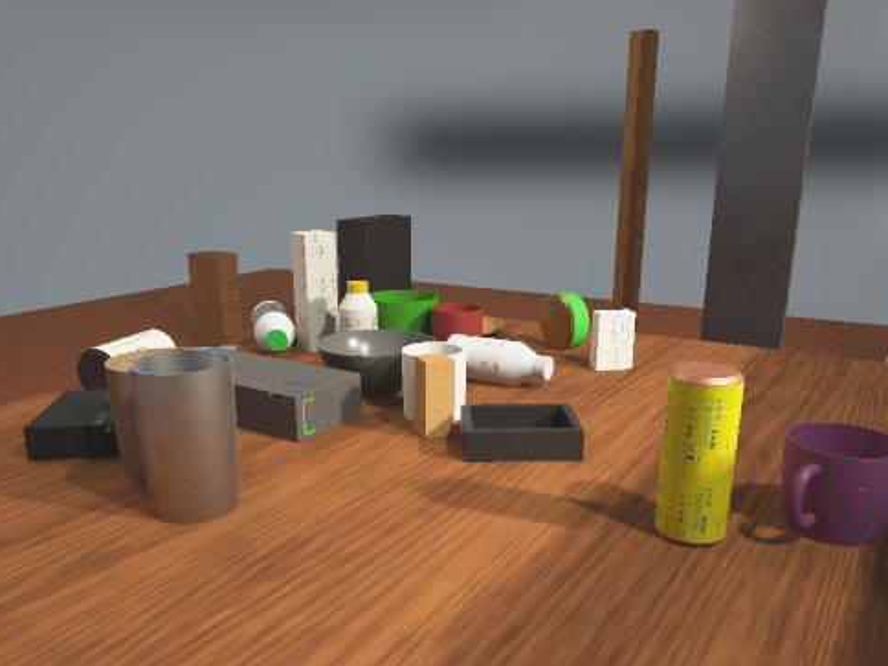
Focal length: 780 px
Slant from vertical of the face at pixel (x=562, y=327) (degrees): 0
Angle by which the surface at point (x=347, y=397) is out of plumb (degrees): 0
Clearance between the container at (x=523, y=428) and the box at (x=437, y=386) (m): 0.007
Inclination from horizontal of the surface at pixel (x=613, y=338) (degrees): 90
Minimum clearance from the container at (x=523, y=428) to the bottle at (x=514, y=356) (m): 0.139
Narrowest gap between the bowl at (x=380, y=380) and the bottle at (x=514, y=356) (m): 0.026
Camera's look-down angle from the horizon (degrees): 13
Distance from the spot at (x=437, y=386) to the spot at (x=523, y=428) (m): 0.104
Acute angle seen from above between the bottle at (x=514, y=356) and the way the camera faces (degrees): 60
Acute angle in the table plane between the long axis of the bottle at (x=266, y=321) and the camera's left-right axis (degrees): 74
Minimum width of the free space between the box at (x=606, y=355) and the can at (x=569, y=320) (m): 0.065
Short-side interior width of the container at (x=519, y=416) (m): 0.071
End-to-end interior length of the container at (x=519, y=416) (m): 0.098
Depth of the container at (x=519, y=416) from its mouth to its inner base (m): 0.023
